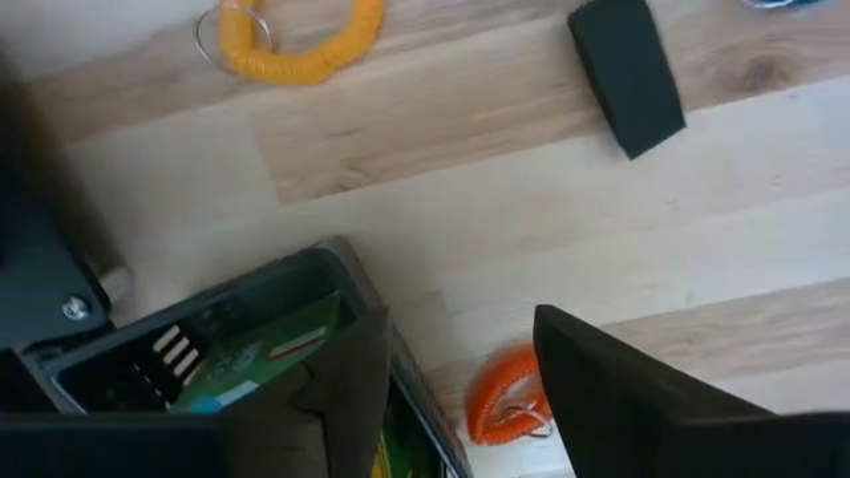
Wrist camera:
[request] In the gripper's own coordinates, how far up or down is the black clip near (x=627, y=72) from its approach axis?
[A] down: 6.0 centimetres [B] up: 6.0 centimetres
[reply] B
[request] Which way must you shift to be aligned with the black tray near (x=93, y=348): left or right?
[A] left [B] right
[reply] A
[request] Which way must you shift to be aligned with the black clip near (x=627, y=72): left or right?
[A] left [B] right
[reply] B
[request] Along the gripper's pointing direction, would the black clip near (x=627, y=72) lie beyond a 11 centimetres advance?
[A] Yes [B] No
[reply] B
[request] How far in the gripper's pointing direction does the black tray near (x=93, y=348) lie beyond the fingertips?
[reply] 2.0 centimetres
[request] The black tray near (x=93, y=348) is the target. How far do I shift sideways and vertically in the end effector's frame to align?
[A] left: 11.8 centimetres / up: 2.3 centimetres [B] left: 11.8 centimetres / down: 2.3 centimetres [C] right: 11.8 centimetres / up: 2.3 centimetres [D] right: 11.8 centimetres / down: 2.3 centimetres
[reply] B
